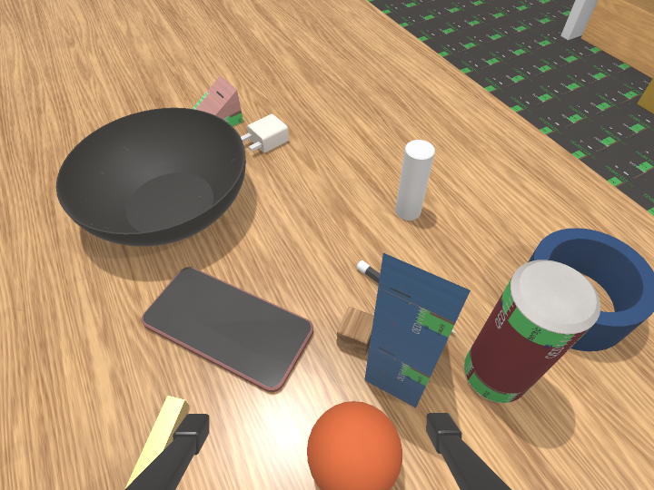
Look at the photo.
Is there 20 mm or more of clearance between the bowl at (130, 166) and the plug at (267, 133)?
yes
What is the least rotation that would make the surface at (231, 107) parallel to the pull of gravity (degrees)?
0
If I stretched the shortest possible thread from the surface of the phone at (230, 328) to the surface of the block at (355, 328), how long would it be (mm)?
24
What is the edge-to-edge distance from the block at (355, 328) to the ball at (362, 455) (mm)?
53
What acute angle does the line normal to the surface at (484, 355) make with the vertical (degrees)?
90
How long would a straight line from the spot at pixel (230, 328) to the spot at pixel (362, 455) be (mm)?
172
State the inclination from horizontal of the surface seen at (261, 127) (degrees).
0
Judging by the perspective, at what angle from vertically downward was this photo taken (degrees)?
37
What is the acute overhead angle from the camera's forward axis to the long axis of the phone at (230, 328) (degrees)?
62
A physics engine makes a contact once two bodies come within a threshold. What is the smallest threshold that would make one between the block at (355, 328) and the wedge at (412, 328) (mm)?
9
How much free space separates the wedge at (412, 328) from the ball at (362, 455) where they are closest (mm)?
28
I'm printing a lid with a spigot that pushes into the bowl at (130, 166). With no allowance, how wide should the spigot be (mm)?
185
